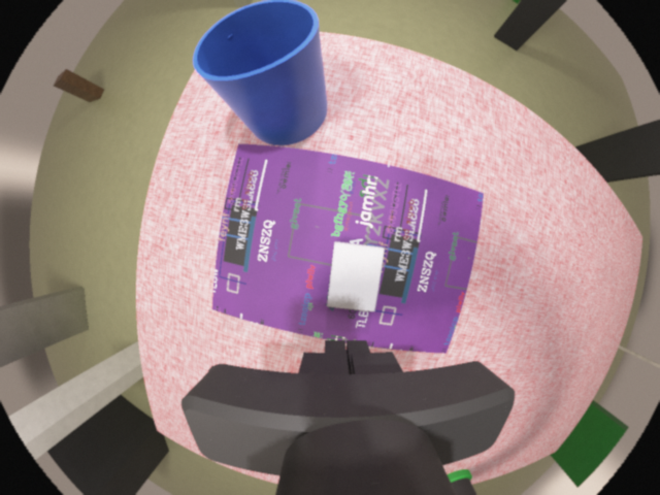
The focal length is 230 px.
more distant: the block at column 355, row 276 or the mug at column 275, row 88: the block
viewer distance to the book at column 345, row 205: 18.7 cm
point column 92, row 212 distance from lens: 100.7 cm
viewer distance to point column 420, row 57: 19.0 cm
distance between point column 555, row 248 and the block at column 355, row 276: 28.8 cm
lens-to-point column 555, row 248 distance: 19.7 cm
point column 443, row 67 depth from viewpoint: 19.0 cm
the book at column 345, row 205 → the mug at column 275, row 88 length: 10.8 cm
